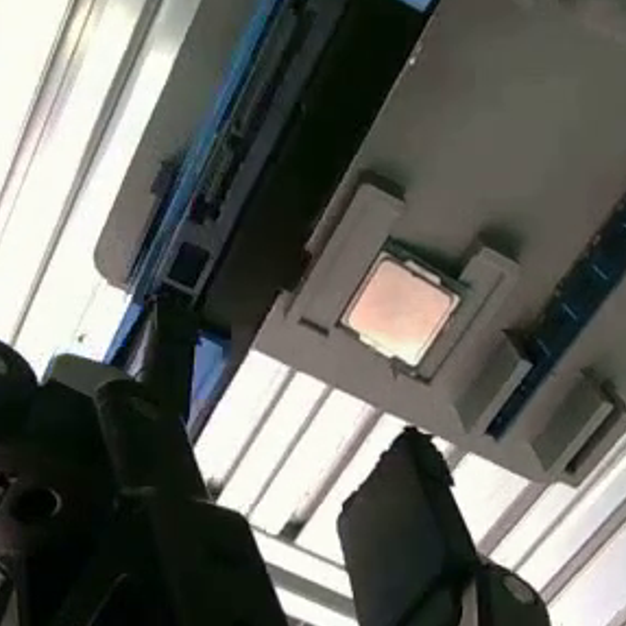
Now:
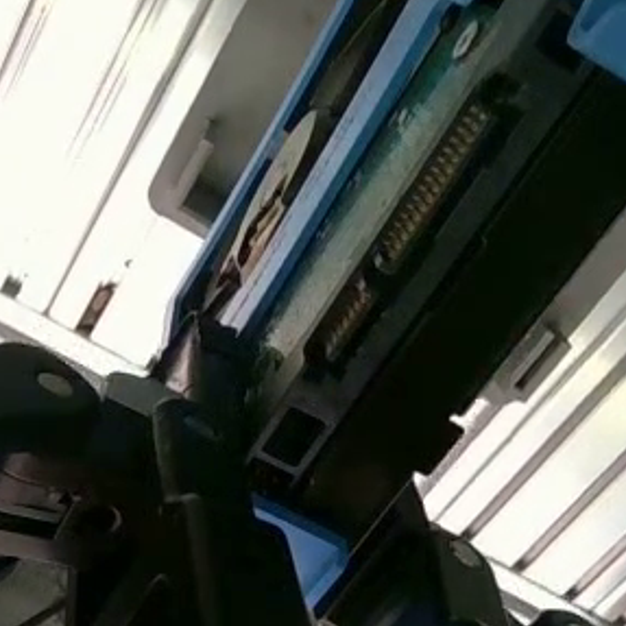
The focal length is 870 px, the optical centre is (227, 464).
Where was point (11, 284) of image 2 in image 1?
out of view
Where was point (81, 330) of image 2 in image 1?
hidden
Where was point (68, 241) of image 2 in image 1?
[6, 315]
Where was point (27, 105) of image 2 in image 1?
out of view
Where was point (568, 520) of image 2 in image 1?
out of view
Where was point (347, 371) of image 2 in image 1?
out of view
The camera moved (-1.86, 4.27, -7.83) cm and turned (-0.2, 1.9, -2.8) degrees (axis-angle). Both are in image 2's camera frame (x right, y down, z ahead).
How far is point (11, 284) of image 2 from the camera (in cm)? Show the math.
Same point in image 1: out of view, so can't triangulate
Depth ≈ 42.5 cm
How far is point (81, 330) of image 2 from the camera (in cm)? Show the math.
Same point in image 1: hidden, so can't triangulate
Depth ≈ 43.6 cm
